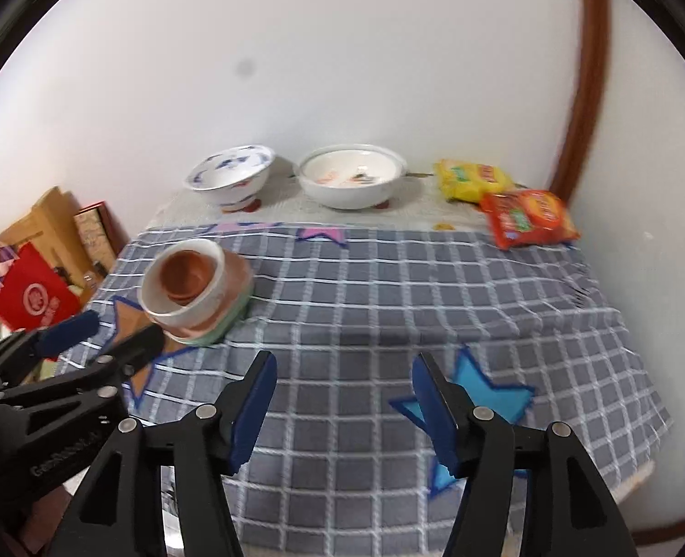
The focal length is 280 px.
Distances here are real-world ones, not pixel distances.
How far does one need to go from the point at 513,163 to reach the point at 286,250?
565 mm

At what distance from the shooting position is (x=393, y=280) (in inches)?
14.80

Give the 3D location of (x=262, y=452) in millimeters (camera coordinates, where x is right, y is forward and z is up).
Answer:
(-79, 231, -170)

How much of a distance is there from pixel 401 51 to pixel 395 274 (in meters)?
0.431

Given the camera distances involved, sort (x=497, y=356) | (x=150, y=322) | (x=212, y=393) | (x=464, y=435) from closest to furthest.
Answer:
(x=464, y=435) → (x=212, y=393) → (x=497, y=356) → (x=150, y=322)

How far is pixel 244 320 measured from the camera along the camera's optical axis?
331 millimetres

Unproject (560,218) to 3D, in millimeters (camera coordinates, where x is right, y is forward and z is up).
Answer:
(387, 384, 109)

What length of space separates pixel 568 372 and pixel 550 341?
0.166 ft

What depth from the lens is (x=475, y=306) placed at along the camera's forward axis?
0.342 metres

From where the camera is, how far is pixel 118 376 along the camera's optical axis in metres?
0.087

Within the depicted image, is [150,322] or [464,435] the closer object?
[464,435]

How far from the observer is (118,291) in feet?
1.179

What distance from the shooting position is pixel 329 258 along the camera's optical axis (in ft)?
1.336

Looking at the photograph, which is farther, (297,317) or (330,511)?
(297,317)

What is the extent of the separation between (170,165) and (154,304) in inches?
17.90

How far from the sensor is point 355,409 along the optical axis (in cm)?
26.2

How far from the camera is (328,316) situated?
340mm

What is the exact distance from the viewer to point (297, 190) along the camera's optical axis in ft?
1.800

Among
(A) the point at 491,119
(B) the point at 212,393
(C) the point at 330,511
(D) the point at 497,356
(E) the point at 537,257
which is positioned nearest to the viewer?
(C) the point at 330,511

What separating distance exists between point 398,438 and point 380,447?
1.9 cm

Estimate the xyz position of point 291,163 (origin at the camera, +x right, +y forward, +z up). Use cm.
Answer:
(-11.4, 58.5, 25.5)

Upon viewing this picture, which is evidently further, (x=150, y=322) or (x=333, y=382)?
(x=150, y=322)

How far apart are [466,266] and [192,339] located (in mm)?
381
